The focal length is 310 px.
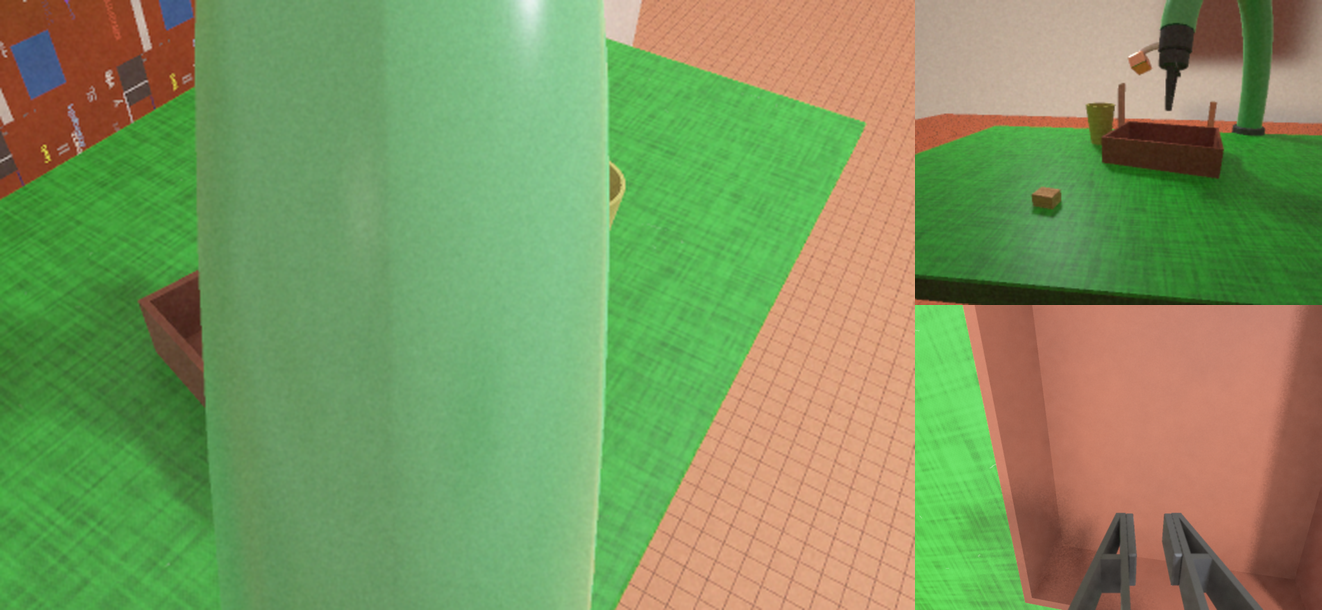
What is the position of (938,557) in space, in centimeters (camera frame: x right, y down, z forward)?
(-16.8, 9.4, 28.7)

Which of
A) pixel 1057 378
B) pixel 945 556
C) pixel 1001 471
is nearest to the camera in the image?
pixel 1001 471

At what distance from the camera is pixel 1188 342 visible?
6.28 inches

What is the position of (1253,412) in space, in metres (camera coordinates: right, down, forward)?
(0.074, -0.024, 0.166)

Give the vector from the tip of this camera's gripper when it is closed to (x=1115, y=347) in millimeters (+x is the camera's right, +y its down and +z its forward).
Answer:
(-11, -83, 73)

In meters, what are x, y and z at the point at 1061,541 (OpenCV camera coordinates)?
(-0.044, 0.065, 0.237)

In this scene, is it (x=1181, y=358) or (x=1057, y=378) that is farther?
(x=1057, y=378)

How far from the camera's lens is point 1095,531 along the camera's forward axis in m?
0.23

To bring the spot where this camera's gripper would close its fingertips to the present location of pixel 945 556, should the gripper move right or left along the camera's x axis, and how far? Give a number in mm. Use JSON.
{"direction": "left", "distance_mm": 170}

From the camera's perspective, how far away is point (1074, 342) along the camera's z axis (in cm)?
17.3

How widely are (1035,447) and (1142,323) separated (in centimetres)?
9.3

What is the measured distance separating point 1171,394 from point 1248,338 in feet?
0.15

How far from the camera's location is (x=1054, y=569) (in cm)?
21.8

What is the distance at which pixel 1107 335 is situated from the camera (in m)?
0.17

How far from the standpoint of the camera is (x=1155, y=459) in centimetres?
19.1

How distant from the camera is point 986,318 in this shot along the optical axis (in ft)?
0.44

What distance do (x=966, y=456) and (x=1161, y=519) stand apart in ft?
0.50

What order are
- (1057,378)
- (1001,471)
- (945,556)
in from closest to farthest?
1. (1001,471)
2. (1057,378)
3. (945,556)

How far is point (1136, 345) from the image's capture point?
16.6 cm

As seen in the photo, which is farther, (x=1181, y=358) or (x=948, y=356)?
(x=948, y=356)

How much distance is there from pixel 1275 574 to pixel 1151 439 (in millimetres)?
125

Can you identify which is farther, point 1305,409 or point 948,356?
point 948,356

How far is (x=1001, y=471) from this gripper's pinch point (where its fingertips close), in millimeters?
96

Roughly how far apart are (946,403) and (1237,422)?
0.19 metres

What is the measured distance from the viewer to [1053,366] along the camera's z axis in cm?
18.2

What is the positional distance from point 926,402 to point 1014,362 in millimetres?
103
